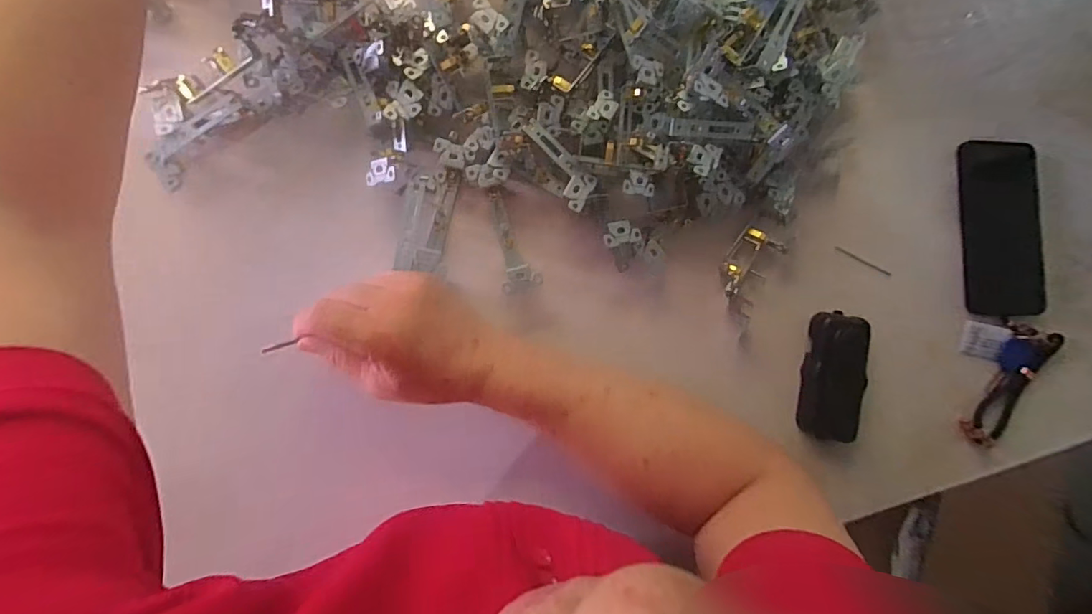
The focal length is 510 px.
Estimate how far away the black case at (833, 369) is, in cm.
44.6
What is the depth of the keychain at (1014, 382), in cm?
47.5
